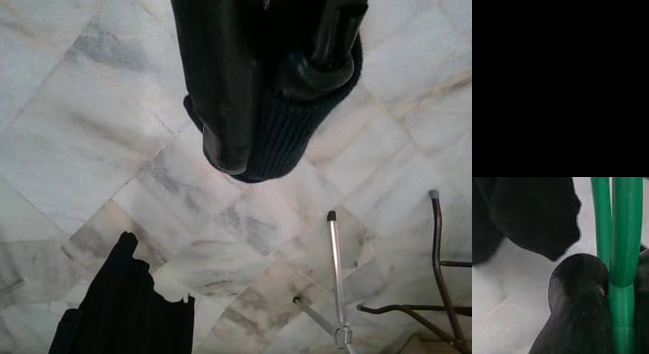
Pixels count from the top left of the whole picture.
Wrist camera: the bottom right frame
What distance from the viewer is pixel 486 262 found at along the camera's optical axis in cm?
76.6

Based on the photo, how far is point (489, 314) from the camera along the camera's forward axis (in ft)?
2.477

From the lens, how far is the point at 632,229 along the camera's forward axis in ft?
0.251

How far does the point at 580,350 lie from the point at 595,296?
16mm

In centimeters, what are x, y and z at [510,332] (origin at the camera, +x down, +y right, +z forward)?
(14.1, -10.5, 75.4)

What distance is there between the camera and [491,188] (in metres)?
0.372

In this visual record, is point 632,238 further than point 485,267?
No

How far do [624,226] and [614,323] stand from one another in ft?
0.069

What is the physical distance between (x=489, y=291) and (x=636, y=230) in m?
0.708

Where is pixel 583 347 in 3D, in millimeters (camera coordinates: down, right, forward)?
(14, 4, 62)

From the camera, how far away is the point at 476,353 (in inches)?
29.16

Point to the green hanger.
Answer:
[625,215]

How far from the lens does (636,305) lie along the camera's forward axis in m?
0.075

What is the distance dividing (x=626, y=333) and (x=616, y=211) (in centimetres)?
2.6

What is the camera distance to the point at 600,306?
71mm

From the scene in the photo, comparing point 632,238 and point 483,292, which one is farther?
point 483,292

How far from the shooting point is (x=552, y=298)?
8.1cm
